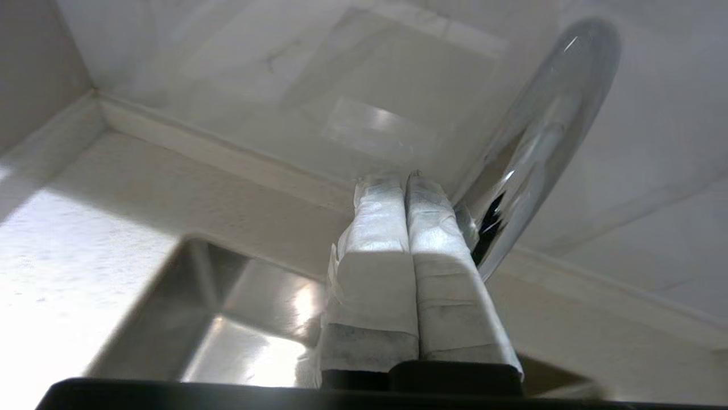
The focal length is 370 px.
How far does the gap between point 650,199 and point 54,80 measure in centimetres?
67.3

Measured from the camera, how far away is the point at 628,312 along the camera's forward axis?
0.481 m

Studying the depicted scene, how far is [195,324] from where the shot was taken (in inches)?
19.84

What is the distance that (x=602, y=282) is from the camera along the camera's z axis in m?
0.469

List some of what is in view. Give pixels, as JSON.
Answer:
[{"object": "faucet", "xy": [534, 147]}]

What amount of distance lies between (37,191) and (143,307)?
0.665 feet

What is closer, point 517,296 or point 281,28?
point 281,28

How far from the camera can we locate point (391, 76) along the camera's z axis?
348 millimetres

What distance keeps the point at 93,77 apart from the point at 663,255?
72.9cm

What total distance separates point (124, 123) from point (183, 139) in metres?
0.088

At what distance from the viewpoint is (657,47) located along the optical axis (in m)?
0.267

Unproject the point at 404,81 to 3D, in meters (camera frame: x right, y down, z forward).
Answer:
(0.037, -0.120, 0.348)

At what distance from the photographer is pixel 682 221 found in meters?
0.369

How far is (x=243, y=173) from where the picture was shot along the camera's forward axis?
1.645 ft

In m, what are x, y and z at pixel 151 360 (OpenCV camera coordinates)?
(-0.248, 0.178, 0.419)

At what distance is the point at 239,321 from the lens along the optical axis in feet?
1.866
